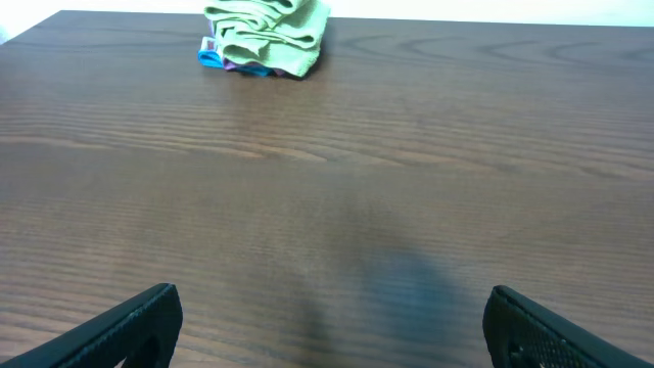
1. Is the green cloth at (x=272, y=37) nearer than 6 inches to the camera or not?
no
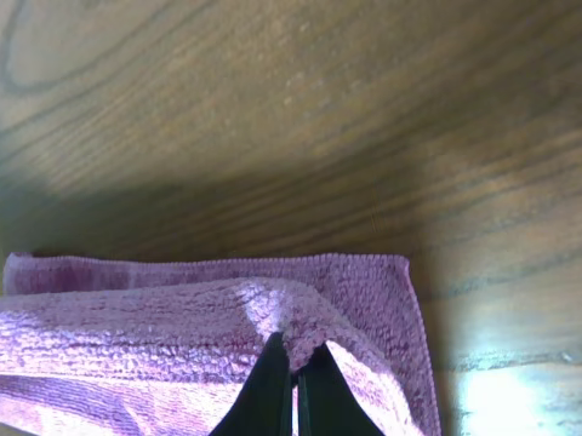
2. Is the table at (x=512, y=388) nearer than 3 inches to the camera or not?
no
